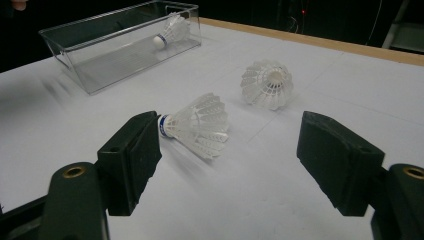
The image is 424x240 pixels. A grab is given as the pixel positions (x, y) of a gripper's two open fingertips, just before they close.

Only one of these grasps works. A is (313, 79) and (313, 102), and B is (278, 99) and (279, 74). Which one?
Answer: B

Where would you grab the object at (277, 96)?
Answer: [[236, 87], [298, 87]]

